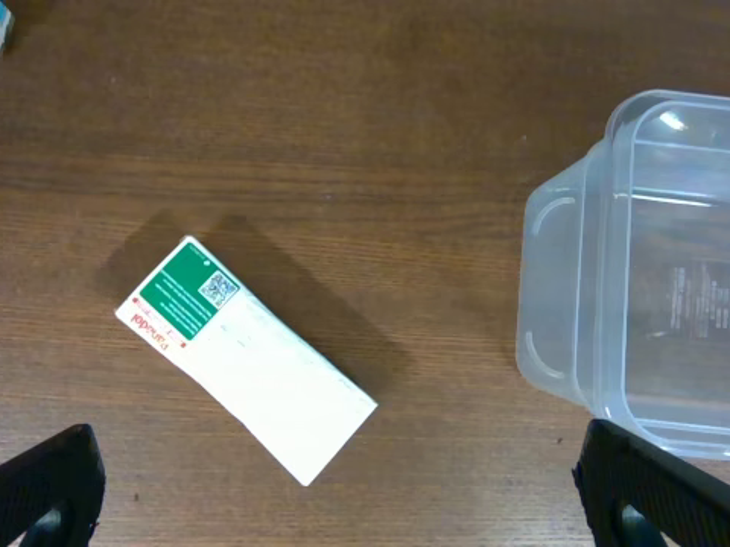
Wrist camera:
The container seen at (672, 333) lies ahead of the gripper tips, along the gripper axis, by 16 cm.
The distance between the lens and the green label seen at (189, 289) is 23 cm.
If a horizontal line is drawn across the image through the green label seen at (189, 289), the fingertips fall below it.
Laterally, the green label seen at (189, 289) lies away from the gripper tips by 7 cm to the left.
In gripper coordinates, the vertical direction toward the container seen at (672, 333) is down.
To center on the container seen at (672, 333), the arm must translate right.
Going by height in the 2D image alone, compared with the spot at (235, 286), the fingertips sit lower.
